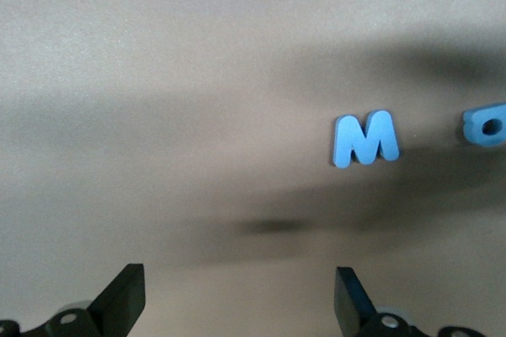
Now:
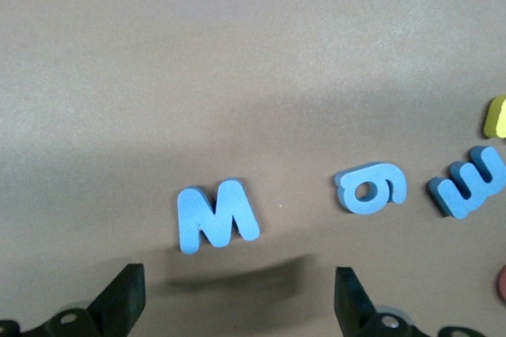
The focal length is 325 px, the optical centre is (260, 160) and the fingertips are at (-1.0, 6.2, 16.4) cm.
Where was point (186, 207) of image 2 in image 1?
[345, 130]
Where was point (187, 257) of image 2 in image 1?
[336, 171]
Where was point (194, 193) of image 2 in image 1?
[352, 119]
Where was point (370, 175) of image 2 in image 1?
[498, 113]
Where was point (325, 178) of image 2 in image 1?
[456, 114]
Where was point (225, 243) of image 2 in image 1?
[371, 162]
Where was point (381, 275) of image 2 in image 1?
[496, 194]
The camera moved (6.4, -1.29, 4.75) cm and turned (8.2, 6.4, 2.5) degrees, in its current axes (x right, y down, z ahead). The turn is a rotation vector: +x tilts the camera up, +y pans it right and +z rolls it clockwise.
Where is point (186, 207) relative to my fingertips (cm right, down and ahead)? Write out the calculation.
Same point in image 1: (345, 130)
Lens distortion: small
With the camera's turn undone = (345, 130) rotated by (-8.2, -6.4, -2.5) degrees = (307, 174)
Disparity in x = 307 - 186 = 121 px
Pixels from centre = 307 - 260 = 47 px
Depth = (focal length × move right - pixels from centre × move ahead) / disparity = (325 × 6.4 - 47 × 4.75) / 121 = (2080 - 223.25) / 121 = 1856.75 / 121 = 15.3 cm
Right of the camera = (x - centre x) × depth / focal length = (186 - 260) × 15.3 / 325 = -3.5 cm
Down from the camera = (y - centre y) × depth / focal length = (207 - 160) × 15.3 / 325 = 2.2 cm
From the fingertips = (right, down, depth) - fingertips = (-3.5, 2.2, 15.3) - (-1.0, 6.2, 16.4) = (-2.5, -4.0, -1.1) cm
Between the fingers? no
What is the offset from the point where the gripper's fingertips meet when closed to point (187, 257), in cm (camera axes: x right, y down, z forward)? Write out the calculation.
Same point in image 1: (336, 171)
Lens distortion: small
With the camera's turn undone = (336, 171) rotated by (-8.2, -6.4, -2.5) degrees = (301, 215)
Disparity in x = 301 - 187 = 114 px
Pixels from centre = 301 - 260 = 41 px
Depth = (focal length × move right - pixels from centre × move ahead) / disparity = (325 × 6.4 - 41 × 4.75) / 114 = (2080 - 194.75) / 114 = 1885.25 / 114 = 16.5 cm
Right of the camera = (x - centre x) × depth / focal length = (187 - 260) × 16.5 / 325 = -3.7 cm
Down from the camera = (y - centre y) × depth / focal length = (257 - 160) × 16.5 / 325 = 4.9 cm
From the fingertips = (right, down, depth) - fingertips = (-3.7, 4.9, 16.5) - (-1.0, 6.2, 16.4) = (-2.7, -1.3, 0.1) cm
Between the fingers? maybe
